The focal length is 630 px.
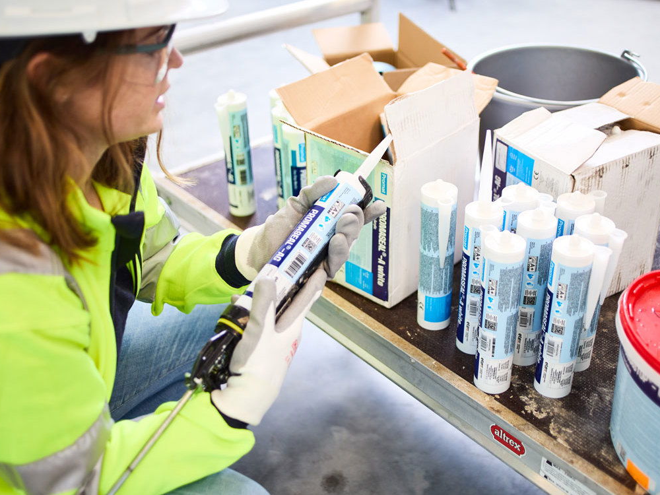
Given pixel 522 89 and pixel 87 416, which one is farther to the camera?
pixel 522 89

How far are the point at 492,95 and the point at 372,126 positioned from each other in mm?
288

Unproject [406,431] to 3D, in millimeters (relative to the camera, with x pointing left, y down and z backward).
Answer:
(-205, 492, -1682)

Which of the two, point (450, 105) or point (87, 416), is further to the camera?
point (450, 105)

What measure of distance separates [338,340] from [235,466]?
0.47m

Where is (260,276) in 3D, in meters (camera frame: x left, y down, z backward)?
(0.11, 0.05, -1.03)

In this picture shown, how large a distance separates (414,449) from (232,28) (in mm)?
1278

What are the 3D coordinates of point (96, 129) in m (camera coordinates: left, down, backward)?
(0.32, -0.16, -0.89)

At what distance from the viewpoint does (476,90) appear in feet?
4.50

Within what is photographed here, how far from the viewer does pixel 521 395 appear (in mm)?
1069

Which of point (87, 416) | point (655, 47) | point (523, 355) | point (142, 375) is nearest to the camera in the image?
point (87, 416)

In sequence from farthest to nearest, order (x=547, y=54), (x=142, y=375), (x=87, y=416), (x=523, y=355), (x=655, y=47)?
(x=655, y=47), (x=547, y=54), (x=142, y=375), (x=523, y=355), (x=87, y=416)

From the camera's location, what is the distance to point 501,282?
959 millimetres

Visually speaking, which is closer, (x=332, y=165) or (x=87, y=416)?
(x=87, y=416)

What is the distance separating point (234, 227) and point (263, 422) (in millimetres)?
549

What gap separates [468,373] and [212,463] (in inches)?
18.2

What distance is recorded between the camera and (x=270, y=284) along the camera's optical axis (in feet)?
3.24

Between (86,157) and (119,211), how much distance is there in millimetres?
150

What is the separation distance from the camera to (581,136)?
3.85ft

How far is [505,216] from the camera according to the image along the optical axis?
1.10 metres

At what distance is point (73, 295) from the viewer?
0.87m

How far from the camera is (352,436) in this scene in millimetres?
1679

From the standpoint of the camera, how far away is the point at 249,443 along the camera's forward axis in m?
1.02
